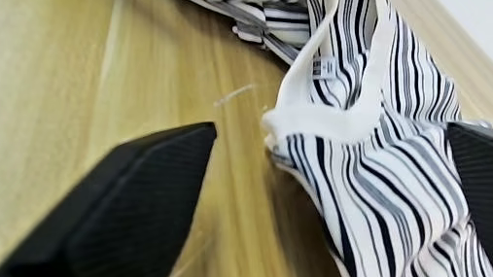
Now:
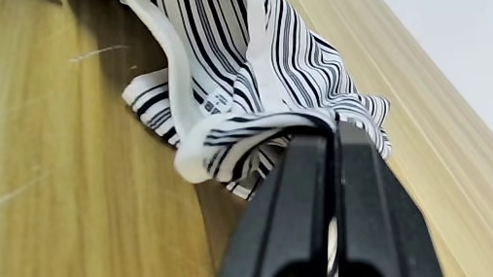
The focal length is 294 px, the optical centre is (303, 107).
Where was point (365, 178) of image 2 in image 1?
on the gripper
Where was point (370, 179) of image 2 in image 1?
on the gripper
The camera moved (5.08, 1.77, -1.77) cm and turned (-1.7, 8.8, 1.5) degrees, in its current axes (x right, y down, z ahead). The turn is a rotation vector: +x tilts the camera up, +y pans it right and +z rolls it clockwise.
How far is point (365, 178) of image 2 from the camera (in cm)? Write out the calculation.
In image 1: it moves with the camera, so can't triangulate
Estimated depth ~ 6.6 cm
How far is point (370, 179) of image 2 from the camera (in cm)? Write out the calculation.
In image 1: it moves with the camera, so can't triangulate
Estimated depth ~ 6.6 cm
